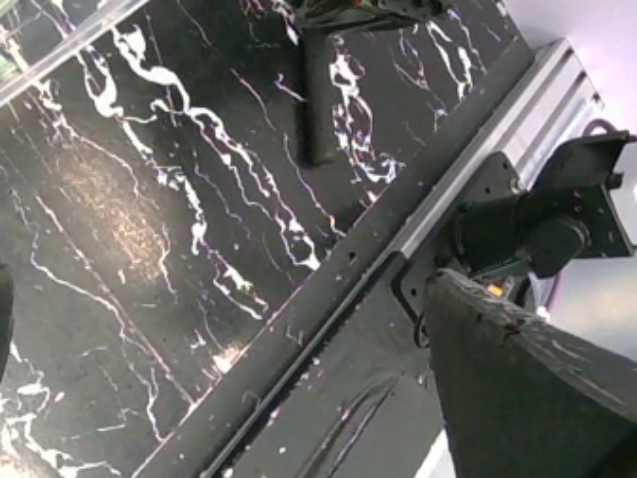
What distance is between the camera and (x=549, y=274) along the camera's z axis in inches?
22.13

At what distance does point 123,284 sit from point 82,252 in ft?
0.10

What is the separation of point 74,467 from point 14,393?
5.3cm

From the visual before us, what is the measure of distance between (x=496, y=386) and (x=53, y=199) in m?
0.34

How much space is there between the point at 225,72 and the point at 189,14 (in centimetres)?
4.7

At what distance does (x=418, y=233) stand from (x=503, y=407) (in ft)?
1.61

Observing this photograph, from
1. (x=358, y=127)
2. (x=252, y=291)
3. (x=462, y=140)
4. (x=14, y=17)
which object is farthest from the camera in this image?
(x=462, y=140)

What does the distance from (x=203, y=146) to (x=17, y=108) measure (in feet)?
0.41

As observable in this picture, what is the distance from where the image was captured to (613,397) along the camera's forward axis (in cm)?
8.9

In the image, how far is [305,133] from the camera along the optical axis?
0.55 metres

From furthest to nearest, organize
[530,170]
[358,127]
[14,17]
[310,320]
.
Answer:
[530,170] → [358,127] → [310,320] → [14,17]

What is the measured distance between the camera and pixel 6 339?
0.462ft

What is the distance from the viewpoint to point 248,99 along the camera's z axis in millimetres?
517

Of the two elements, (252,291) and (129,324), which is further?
(252,291)

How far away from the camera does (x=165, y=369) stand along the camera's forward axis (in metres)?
0.44

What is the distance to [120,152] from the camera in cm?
44.2

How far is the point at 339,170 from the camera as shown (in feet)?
1.85

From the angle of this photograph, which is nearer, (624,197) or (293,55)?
(624,197)

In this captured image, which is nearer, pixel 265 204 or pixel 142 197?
pixel 142 197

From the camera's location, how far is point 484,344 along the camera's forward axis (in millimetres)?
120

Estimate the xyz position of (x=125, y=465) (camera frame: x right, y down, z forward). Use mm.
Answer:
(-109, 127, 412)

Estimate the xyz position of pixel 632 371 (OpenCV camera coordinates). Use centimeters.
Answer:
(3.9, 1.6, 9.9)

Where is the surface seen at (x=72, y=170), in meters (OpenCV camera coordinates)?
(-0.145, -0.040, 0.419)
